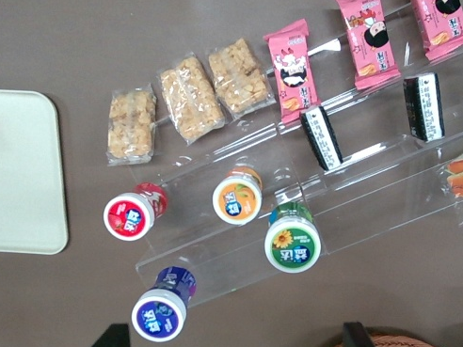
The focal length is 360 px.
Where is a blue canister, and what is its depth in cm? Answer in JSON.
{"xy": [159, 311], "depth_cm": 37.7}
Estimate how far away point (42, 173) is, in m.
0.583
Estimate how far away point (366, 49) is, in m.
0.462
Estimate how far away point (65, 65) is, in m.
0.544
